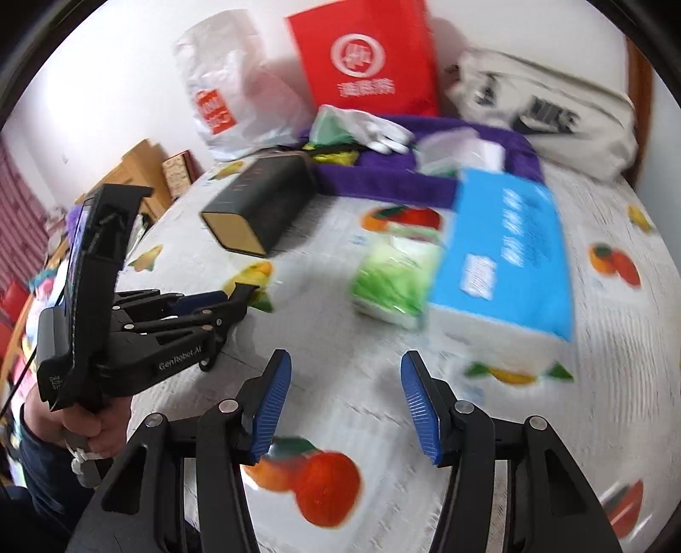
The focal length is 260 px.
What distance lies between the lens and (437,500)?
0.109 m

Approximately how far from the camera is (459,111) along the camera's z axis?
1.211 feet

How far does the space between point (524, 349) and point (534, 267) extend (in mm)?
47

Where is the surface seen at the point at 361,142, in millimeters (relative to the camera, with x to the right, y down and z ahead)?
(23, -217, 345)

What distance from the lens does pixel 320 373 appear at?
177 mm

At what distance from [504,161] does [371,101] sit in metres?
0.261

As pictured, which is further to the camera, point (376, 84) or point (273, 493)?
point (376, 84)

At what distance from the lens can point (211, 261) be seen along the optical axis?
286mm

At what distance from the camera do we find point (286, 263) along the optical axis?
0.253 meters

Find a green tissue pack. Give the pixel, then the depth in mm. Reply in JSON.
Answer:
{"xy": [392, 280], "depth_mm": 184}

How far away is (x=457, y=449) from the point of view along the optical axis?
0.204 ft

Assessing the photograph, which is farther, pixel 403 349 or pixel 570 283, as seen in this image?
pixel 403 349

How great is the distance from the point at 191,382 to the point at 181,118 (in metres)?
0.855

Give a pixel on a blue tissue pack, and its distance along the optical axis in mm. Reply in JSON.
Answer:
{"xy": [506, 251], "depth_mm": 135}

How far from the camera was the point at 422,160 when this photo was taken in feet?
0.987

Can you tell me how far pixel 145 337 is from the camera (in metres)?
0.114

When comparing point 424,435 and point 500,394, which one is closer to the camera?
point 424,435

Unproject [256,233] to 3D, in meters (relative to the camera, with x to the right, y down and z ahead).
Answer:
(-0.087, -0.054, 0.241)

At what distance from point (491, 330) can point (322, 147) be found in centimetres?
31.8
